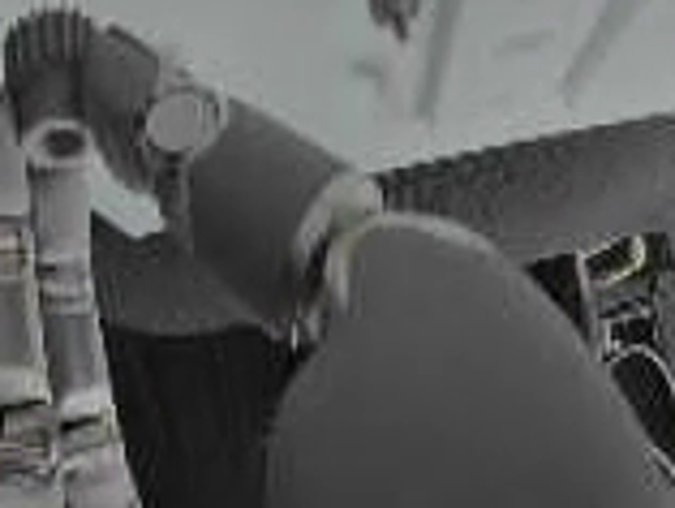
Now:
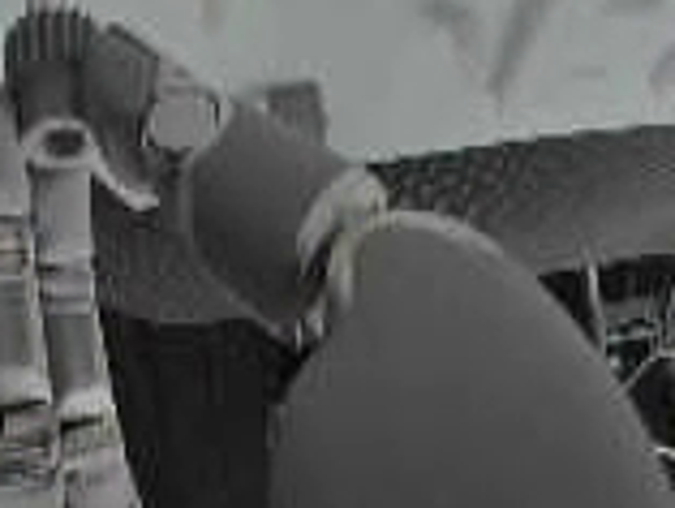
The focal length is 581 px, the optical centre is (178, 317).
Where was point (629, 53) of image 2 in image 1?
[533, 80]
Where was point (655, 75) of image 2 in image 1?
[564, 92]
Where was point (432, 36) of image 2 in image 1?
[361, 84]
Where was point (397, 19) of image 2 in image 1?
[328, 75]
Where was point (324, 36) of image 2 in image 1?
[271, 92]
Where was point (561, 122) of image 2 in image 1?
[493, 136]
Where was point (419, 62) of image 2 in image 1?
[353, 103]
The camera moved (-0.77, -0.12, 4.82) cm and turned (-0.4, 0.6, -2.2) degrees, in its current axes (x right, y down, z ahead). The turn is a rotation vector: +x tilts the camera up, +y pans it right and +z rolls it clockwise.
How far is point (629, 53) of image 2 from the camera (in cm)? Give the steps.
Same point in image 1: (533, 80)
Lens distortion: too large to triangulate
Estimated depth ≈ 15.4 cm
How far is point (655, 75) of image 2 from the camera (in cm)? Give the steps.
Same point in image 1: (564, 92)
Lens distortion: too large to triangulate
Estimated depth ≈ 16.7 cm
